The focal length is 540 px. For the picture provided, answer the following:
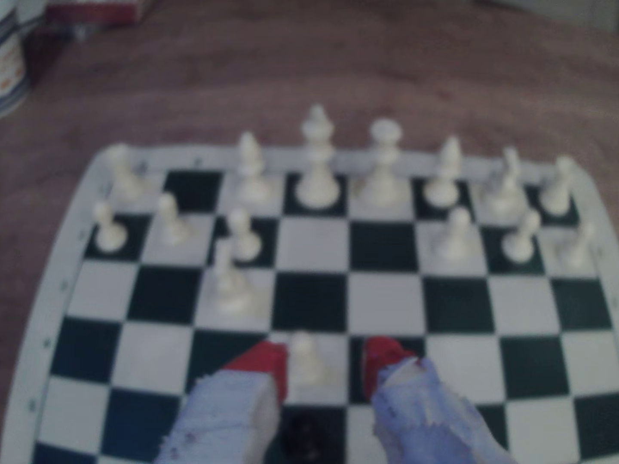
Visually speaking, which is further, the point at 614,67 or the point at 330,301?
the point at 614,67

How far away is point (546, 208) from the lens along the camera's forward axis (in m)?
0.297

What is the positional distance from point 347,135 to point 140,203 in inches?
5.39

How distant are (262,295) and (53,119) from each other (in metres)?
0.235

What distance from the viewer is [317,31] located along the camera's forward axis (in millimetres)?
432

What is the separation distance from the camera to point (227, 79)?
0.382m

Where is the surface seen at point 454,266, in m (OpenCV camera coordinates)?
(0.075, 0.018, 0.269)

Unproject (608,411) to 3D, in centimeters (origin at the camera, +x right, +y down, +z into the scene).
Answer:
(14.8, 8.8, 20.8)

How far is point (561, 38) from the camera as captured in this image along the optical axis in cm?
45.8

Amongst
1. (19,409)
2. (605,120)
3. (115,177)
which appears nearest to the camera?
(19,409)

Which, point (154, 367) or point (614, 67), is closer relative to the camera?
point (154, 367)

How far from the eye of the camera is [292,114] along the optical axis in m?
0.352

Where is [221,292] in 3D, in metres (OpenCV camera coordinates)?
(-0.040, 0.027, 0.238)

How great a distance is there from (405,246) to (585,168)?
0.158 meters

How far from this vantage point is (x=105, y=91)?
1.244 ft

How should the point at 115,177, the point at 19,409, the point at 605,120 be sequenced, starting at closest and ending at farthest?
the point at 19,409
the point at 115,177
the point at 605,120

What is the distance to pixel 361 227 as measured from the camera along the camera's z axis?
28.6 centimetres

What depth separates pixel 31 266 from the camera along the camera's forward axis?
26.6 cm

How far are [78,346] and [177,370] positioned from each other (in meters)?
0.055

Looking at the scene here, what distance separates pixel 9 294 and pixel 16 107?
204 mm

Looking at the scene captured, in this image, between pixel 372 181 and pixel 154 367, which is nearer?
pixel 154 367

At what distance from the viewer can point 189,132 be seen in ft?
1.114

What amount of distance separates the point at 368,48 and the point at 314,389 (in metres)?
0.292
